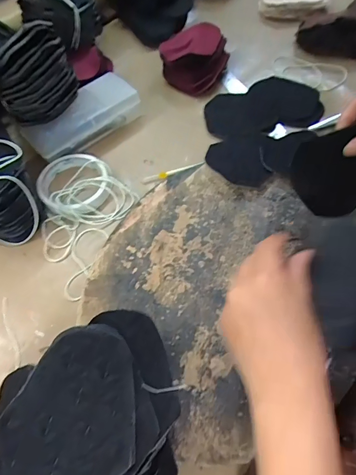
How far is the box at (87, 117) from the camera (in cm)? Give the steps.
Opposite edges: (33, 148), (134, 88)
Physical size ≈ 16.7 cm
Size in pixels = √((134 - 33)² + (148 - 88)²) = 117 px
Focal length ≈ 350 px
Distance from the camera = focal length × physical size / size in pixels = 350 × 16.7 / 117 = 50.0 cm
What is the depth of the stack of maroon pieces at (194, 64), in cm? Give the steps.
Opposite edges: (164, 79), (226, 40)
Physical size ≈ 11.7 cm
Size in pixels = √((226 - 164)² + (79 - 40)²) = 73 px
Distance from the camera = focal length × physical size / size in pixels = 350 × 11.7 / 73 = 56.1 cm
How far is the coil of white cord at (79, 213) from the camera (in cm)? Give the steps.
Opposite edges: (128, 187), (65, 296)
Physical size ≈ 15.6 cm
Size in pixels = √((128 - 65)² + (296 - 187)²) = 126 px
Distance from the camera = focal length × physical size / size in pixels = 350 × 15.6 / 126 = 43.3 cm
